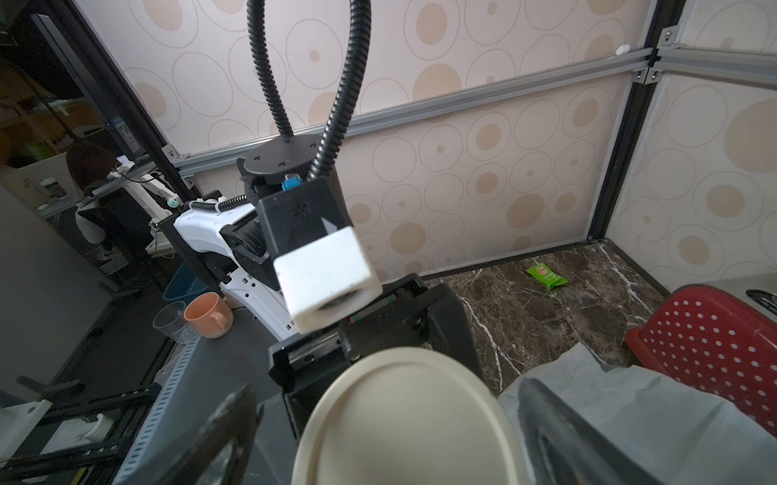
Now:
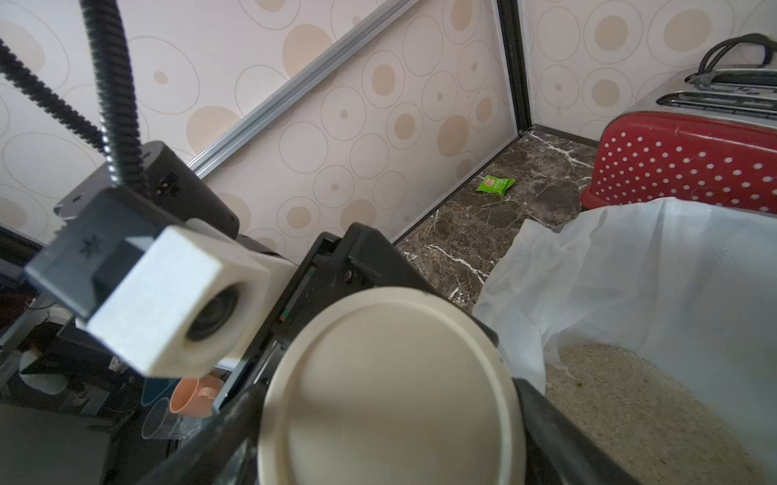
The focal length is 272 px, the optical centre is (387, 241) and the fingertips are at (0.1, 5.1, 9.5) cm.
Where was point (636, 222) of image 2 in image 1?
[686, 406]
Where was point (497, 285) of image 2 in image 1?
[530, 386]
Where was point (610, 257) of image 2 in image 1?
[646, 420]
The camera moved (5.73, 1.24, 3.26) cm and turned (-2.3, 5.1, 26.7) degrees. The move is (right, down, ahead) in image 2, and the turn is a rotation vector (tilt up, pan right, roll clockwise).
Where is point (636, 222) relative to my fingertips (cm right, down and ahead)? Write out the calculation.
Match in image 1: (686, 406)
Lens distortion: small, but non-square pixels can throw off triangulation
Depth: about 22.9 cm
Right of the camera: about 21.1 cm
Down from the camera: about -1.5 cm
Offset = (right, down, depth) - fingertips = (21.1, -1.5, 22.9) - (0.1, 5.1, 9.5) = (21.0, -6.6, 13.4) cm
If I closed now, would that point be between the fingertips? no
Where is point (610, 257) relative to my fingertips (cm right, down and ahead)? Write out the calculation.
Match in image 1: (646, 420)
Lens distortion: small, but non-square pixels can throw off triangulation
Depth: about 23.8 cm
Right of the camera = (x - centre x) * depth / focal length = (610 - 387) * 23.8 / 272 = 19.5 cm
Down from the camera = (y - centre y) * depth / focal length = (257 - 241) * 23.8 / 272 = 1.4 cm
Offset = (right, down, depth) - fingertips = (19.5, 1.4, 23.8) - (0.1, 5.1, 9.5) = (19.4, -3.7, 14.3) cm
If I closed now, would that point be between the fingertips? no
